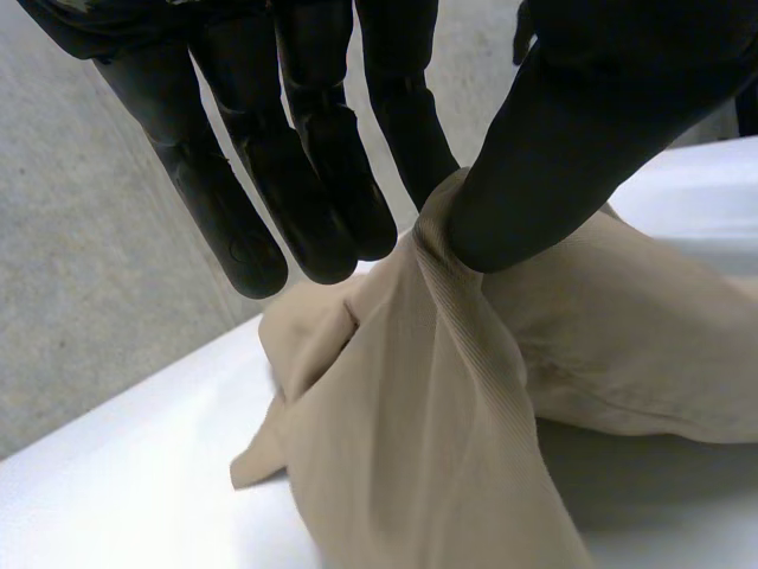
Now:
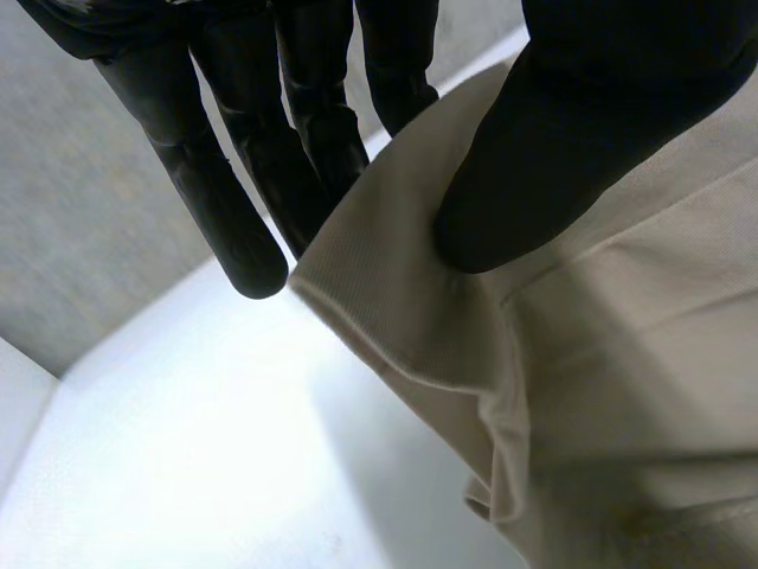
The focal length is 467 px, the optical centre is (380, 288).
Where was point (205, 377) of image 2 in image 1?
out of view
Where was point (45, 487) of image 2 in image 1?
out of view
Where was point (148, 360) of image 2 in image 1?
out of view
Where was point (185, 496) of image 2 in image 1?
out of view
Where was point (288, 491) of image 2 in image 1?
out of view
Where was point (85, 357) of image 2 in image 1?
out of view
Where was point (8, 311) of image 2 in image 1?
out of view
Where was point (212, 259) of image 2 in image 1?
[43, 439]
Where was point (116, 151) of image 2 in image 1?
out of view
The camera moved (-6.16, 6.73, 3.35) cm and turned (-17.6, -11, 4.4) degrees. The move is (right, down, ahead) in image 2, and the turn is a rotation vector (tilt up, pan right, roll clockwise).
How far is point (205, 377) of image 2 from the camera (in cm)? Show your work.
In image 1: out of view, so can't triangulate
Depth ≈ 39.5 cm
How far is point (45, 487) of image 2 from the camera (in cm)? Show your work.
In image 1: out of view, so can't triangulate
Depth ≈ 40.2 cm
